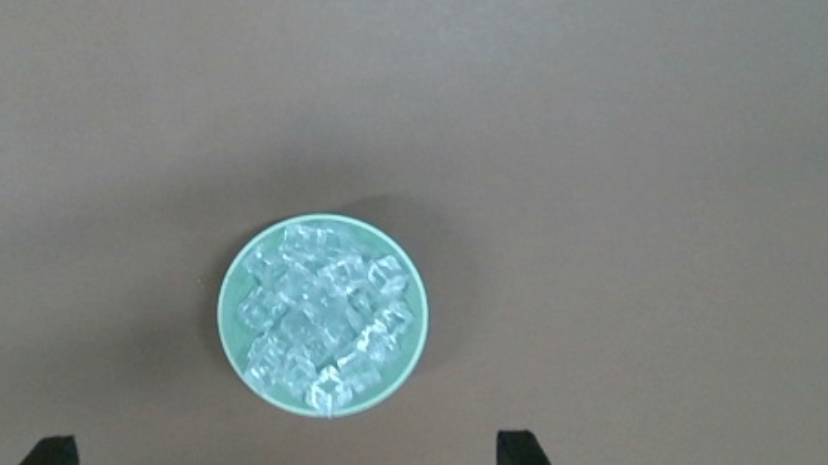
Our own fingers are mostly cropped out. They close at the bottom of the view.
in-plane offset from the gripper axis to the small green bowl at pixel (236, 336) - left: 0.05 m, down: 0.07 m
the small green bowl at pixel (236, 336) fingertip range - 0.31 m
